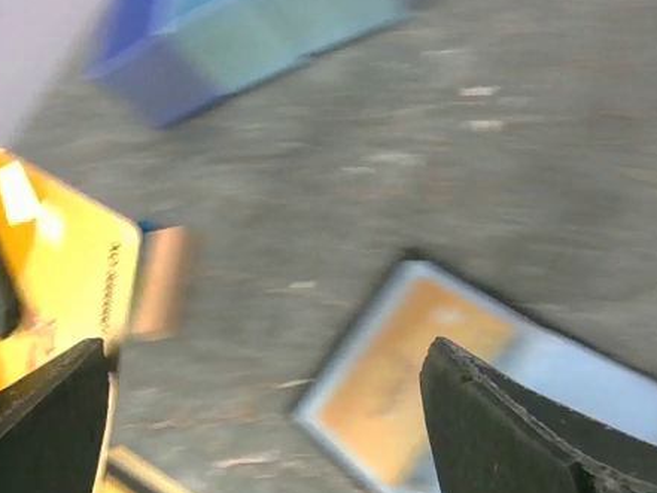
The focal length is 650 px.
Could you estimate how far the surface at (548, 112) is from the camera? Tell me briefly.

I'd estimate 32.7 centimetres.

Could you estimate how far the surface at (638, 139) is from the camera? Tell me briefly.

I'd estimate 29.6 centimetres.

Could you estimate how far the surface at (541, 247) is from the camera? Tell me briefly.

I'd estimate 29.5 centimetres.

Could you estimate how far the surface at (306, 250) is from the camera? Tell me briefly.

I'd estimate 36.7 centimetres.

